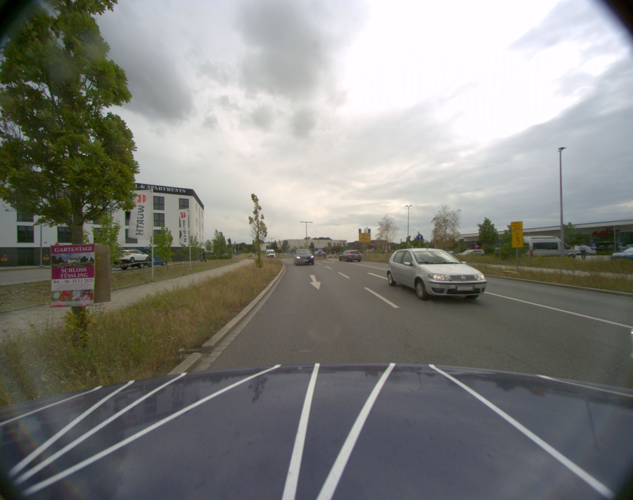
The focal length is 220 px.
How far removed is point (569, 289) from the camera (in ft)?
26.7

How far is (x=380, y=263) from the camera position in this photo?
24328mm

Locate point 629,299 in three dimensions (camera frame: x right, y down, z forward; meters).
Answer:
(9.23, 1.40, 6.58)

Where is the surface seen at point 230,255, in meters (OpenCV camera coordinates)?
(-19.05, 0.57, 48.50)

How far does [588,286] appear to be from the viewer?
7.93 meters

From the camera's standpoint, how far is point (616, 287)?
7.75 m

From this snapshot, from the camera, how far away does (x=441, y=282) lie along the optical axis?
18.9ft

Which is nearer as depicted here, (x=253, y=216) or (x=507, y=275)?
(x=507, y=275)

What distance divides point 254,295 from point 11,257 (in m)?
49.7

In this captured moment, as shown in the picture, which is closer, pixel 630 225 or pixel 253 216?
pixel 253 216

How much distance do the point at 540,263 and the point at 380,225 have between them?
2847 centimetres

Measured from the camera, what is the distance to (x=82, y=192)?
2842 mm

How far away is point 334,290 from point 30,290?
1719 cm

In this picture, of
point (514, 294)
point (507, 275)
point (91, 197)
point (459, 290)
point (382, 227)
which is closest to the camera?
point (91, 197)

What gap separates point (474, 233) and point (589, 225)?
23085 millimetres

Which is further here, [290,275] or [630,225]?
[630,225]

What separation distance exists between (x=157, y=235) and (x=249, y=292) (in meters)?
16.6

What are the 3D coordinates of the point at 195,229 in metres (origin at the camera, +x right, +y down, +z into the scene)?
(-25.21, -4.82, 45.80)

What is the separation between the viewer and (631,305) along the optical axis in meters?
6.09

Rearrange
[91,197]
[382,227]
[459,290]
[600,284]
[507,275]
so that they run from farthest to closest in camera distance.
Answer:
[382,227] > [507,275] > [600,284] > [459,290] > [91,197]

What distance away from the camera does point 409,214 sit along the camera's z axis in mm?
44310

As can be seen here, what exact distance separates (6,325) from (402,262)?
1068cm

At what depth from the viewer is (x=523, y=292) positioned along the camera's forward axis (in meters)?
8.12
